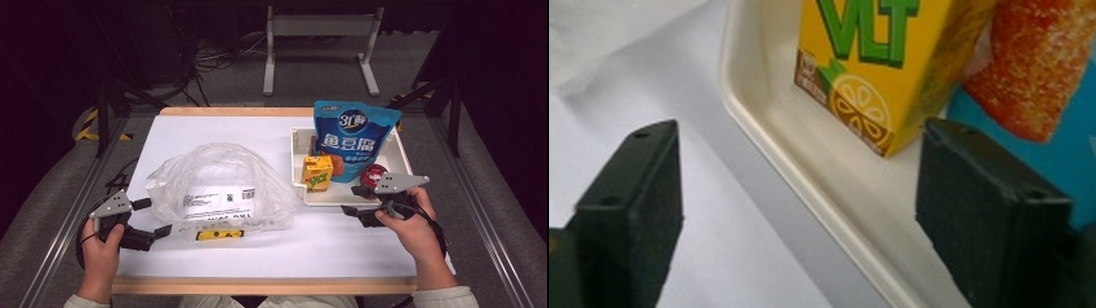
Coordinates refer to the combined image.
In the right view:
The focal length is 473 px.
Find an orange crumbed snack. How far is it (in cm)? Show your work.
Position in the image: (1038, 33)
Opposite edges: (997, 8), (1092, 38)
Size in pixels = √((1092 − 997)² + (38 − 8)²) = 100 px
Real size ≈ 3.5 cm
Distance = focal length × real size / size in pixels = 473 × 3.5 / 100 = 16.6 cm
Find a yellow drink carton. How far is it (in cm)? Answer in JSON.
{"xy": [892, 0], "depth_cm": 16.7}
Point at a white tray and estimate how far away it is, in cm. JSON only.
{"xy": [812, 155], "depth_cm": 21.9}
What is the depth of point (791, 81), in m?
0.247
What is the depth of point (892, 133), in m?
0.203
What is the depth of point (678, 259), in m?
0.190
